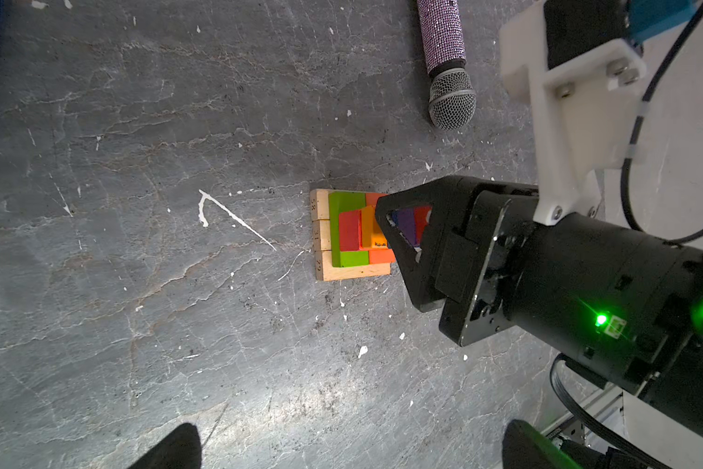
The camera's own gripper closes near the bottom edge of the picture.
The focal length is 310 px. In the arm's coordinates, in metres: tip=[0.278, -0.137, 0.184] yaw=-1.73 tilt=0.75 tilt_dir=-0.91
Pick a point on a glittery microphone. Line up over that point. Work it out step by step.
Glittery microphone: at (451, 93)
Where the gripper would land: (229, 346)
Error right in the image: about 0.203 m
Error up in the image: about 0.225 m
Image right, in the arm's axes = (cos(yaw), sin(yaw)) = (cos(-1.73), sin(-1.73)) = (-0.159, -0.987)
Image up, in the arm's axes = (-sin(yaw), cos(yaw)) = (0.987, -0.159)
Move = error right * image right + error up * image up = 0.203 * (-0.159, -0.987) + 0.225 * (0.987, -0.159) = (0.190, -0.236) m
New position = tip + move = (0.278, -0.137) + (0.190, -0.236) = (0.468, -0.373) m
Distance to move = sqrt(0.190^2 + (-0.236)^2) = 0.303 m
Lined up before the move (within 0.02 m)? 0.303 >= 0.02, so no
